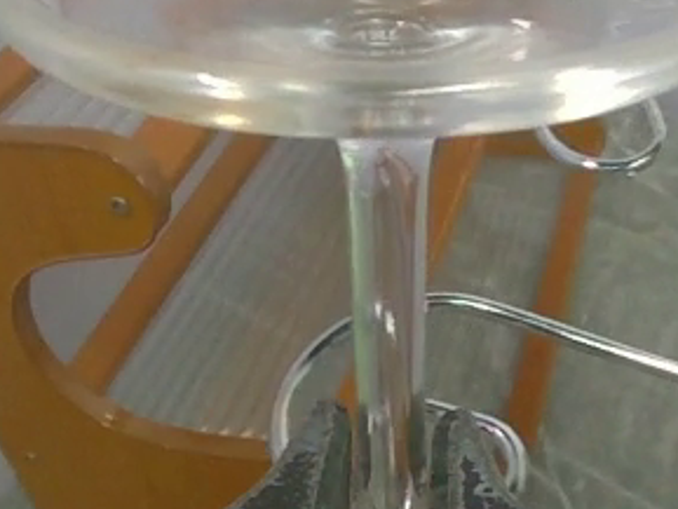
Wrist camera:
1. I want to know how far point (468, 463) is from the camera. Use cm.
11.5cm, roughly.
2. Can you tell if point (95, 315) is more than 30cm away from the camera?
yes
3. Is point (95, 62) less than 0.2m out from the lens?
yes
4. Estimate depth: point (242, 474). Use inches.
It's 15.2in away.
